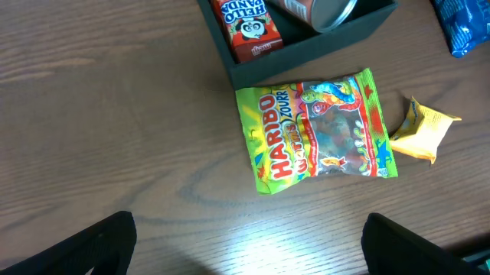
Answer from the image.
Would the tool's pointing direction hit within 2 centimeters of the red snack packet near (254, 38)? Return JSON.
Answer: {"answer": false}
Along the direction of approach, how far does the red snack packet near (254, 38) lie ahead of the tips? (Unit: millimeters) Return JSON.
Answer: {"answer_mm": 242}
